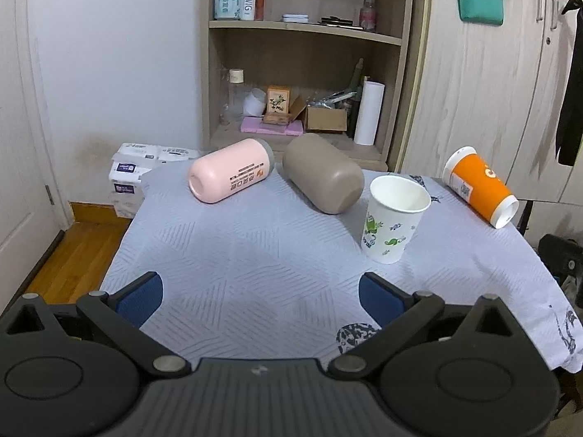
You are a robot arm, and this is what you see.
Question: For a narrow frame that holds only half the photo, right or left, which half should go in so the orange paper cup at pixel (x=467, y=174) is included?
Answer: right

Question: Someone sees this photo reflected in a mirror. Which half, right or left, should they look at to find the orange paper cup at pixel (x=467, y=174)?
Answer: left

